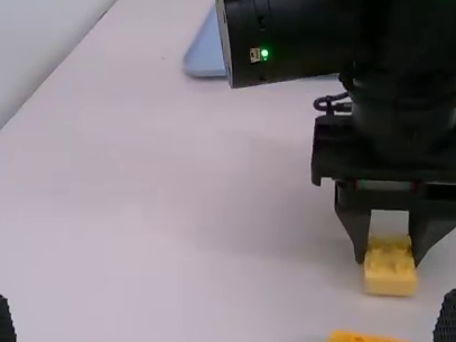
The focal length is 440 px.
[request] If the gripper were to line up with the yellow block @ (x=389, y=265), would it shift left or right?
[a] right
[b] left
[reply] [a]
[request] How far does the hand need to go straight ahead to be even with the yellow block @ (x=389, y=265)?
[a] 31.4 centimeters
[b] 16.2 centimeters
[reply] [b]
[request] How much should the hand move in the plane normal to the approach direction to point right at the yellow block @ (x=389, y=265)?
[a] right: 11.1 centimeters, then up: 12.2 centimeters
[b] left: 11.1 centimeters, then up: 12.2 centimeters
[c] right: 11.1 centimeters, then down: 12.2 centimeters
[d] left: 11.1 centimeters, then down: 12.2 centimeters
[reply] [c]
